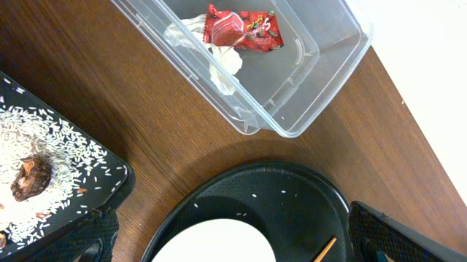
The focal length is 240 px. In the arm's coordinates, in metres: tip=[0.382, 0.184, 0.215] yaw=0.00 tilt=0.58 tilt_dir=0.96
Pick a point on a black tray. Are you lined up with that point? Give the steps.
Black tray: at (90, 228)
Going straight down, the gripper lands at: (171, 158)
Gap right in the picture ≈ -0.051 m
Gap up in the picture ≈ 0.000 m
Picture right, in the arm's axes = (cos(yaw), sin(yaw)) = (cos(0.00), sin(0.00)) = (1.000, 0.000)
Picture up, in the arm's axes = (-sin(yaw), cos(yaw)) = (0.000, 1.000)
Move = gap right * picture right + gap up * picture up = -0.051 * (1.000, 0.000) + 0.000 * (0.000, 1.000) = (-0.051, 0.000) m
Goal = tip + move = (0.382, 0.184) + (-0.051, 0.000) = (0.331, 0.184) m
Distance to move = sqrt((-0.051)^2 + 0.000^2) = 0.051 m
Lined up (within 0.02 m)? 0.051 >= 0.02, so no
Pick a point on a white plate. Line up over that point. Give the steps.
White plate: at (224, 240)
Going straight down, the gripper lands at: (171, 158)
Gap right in the picture ≈ 0.071 m
Gap up in the picture ≈ -0.115 m
Picture right, in the arm's axes = (cos(yaw), sin(yaw)) = (cos(0.00), sin(0.00)) = (1.000, 0.000)
Picture up, in the arm's axes = (-sin(yaw), cos(yaw)) = (0.000, 1.000)
Move = gap right * picture right + gap up * picture up = 0.071 * (1.000, 0.000) + (-0.115) * (0.000, 1.000) = (0.071, -0.115) m
Goal = tip + move = (0.382, 0.184) + (0.071, -0.115) = (0.453, 0.069) m
Distance to move = sqrt(0.071^2 + (-0.115)^2) = 0.135 m
Lined up to begin with (within 0.02 m)? 0.135 >= 0.02, so no
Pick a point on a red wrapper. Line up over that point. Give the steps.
Red wrapper: at (245, 29)
Going straight down, the gripper lands at: (171, 158)
Gap right in the picture ≈ 0.087 m
Gap up in the picture ≈ 0.169 m
Picture right, in the arm's axes = (cos(yaw), sin(yaw)) = (cos(0.00), sin(0.00)) = (1.000, 0.000)
Picture up, in the arm's axes = (-sin(yaw), cos(yaw)) = (0.000, 1.000)
Move = gap right * picture right + gap up * picture up = 0.087 * (1.000, 0.000) + 0.169 * (0.000, 1.000) = (0.087, 0.169) m
Goal = tip + move = (0.382, 0.184) + (0.087, 0.169) = (0.469, 0.353) m
Distance to move = sqrt(0.087^2 + 0.169^2) = 0.190 m
Lined up to begin with (within 0.02 m)? 0.190 >= 0.02, so no
